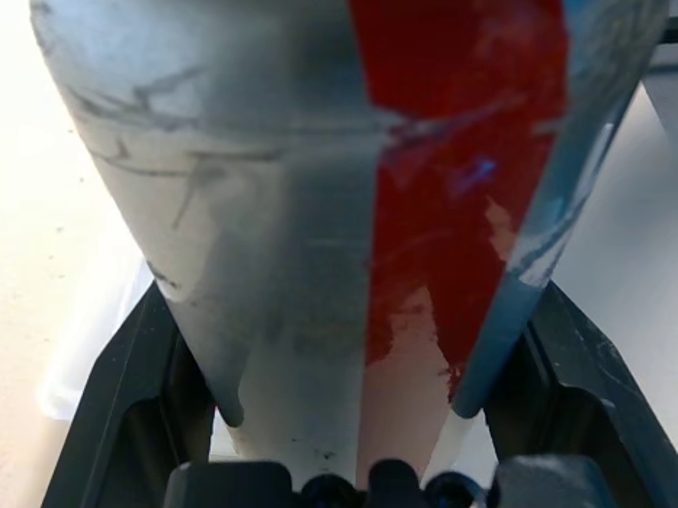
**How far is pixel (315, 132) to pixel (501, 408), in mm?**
64

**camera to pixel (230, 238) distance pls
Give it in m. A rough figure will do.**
0.06

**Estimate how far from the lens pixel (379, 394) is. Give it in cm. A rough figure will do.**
8

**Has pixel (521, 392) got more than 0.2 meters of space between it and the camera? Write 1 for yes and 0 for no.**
0

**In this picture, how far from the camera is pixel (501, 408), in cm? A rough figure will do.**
9

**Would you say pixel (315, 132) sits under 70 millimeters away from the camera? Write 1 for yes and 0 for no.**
1

